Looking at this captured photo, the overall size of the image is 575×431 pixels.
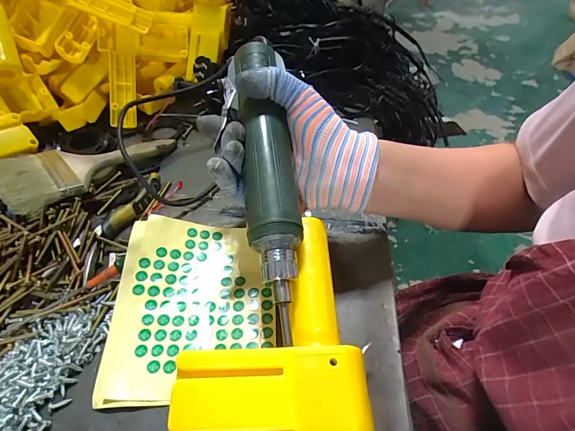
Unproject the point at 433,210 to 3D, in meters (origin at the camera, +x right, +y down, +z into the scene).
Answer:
(0.125, -0.004, 0.293)

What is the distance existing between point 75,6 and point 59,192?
277 mm

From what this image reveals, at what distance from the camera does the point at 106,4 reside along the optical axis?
0.441 meters

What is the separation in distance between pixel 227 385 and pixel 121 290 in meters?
0.140

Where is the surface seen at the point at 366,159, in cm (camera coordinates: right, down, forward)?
(5.9, -4.2, 25.5)

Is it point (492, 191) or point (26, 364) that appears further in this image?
point (492, 191)

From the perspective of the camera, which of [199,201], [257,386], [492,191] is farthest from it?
[199,201]

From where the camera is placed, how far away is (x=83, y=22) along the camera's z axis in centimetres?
44.6

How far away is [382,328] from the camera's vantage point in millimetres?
272

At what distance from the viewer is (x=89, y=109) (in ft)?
1.426

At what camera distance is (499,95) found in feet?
6.906

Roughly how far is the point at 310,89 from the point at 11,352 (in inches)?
11.77

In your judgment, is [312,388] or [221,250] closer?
[312,388]

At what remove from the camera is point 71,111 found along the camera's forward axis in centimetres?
42.1

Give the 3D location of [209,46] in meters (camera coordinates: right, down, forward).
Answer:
(-0.118, -0.255, 0.504)

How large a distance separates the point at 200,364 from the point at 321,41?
1.460 ft

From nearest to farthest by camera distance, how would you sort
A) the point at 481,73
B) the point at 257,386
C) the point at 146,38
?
the point at 257,386 < the point at 146,38 < the point at 481,73

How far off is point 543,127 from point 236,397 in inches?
11.99

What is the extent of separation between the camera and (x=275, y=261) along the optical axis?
21.8 cm

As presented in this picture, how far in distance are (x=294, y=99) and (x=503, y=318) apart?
7.97 inches

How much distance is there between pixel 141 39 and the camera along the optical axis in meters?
0.450

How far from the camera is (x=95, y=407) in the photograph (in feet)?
0.746

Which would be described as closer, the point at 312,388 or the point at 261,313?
the point at 312,388
